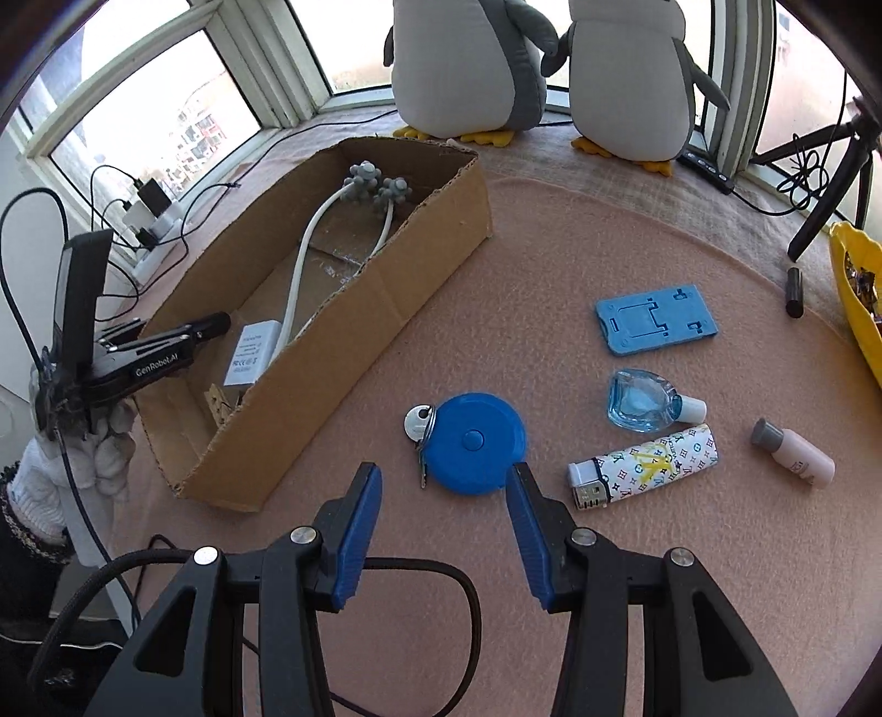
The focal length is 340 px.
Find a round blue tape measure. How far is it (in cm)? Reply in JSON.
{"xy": [476, 439], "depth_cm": 16.0}
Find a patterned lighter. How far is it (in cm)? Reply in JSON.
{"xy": [632, 471], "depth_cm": 13.8}
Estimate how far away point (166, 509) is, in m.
0.198
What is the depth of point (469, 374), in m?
0.189
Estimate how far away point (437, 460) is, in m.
0.162
